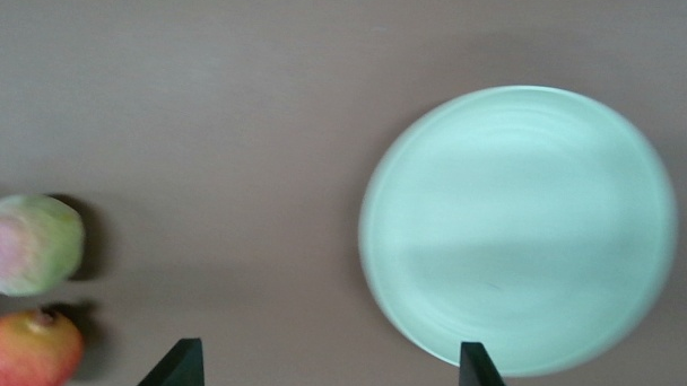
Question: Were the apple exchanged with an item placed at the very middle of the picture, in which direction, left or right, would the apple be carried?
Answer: Right.

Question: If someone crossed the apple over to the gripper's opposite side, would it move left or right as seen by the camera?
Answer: Right.

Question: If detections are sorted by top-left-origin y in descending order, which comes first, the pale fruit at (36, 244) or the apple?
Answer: The apple.

